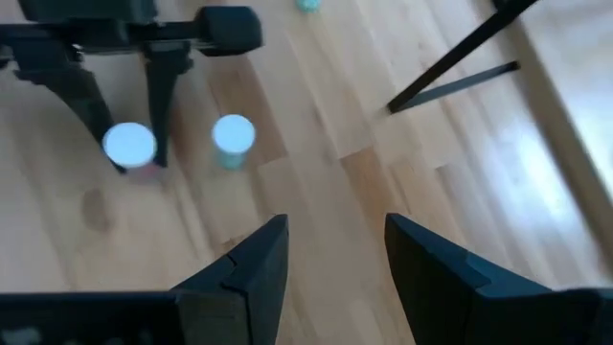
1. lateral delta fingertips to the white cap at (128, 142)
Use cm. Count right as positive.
-11.9
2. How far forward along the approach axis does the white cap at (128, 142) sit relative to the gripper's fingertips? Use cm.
7.9
